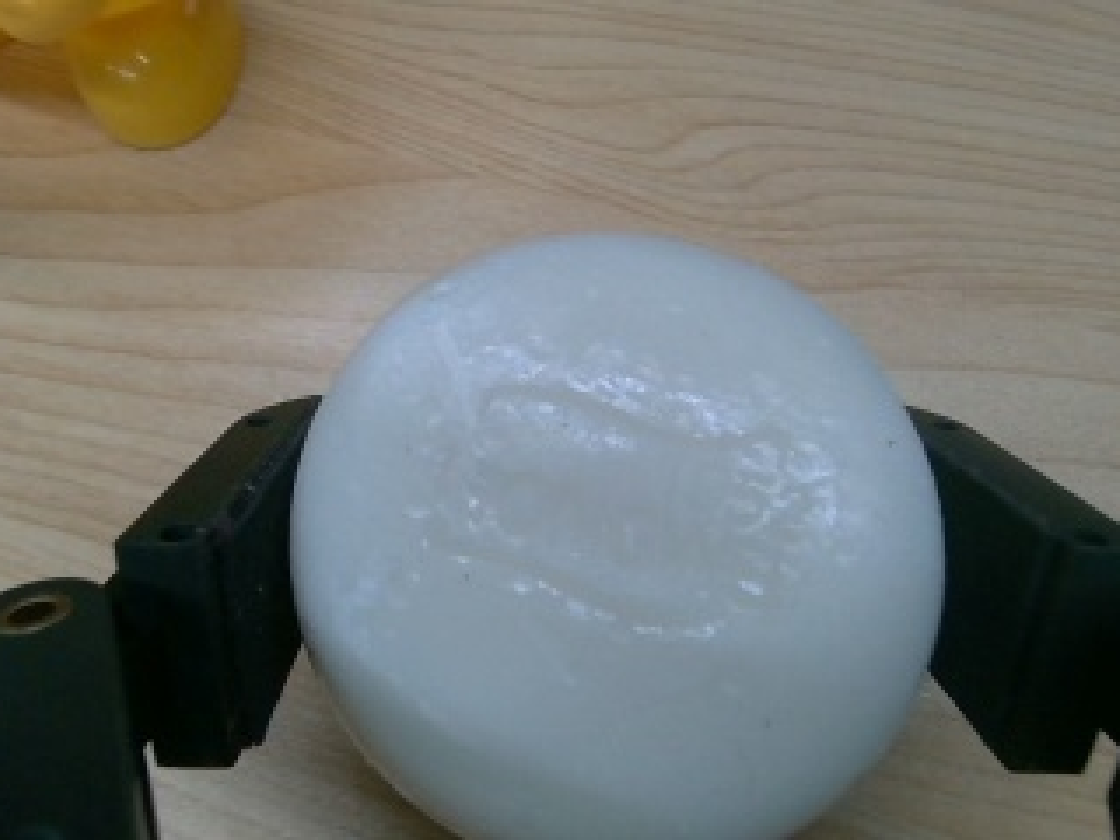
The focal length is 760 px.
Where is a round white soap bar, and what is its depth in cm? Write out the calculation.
Location: (617, 565)
Edge pixels: (295, 537), (939, 537)
Span in pixels = 939 - 295 = 644 px
Actual span: about 6.1 cm
Depth = focal length * actual span / span in pixels = 760 * 6.1 / 644 = 7.2 cm
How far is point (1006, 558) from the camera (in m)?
0.071
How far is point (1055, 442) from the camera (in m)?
0.123
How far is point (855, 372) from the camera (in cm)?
7.6
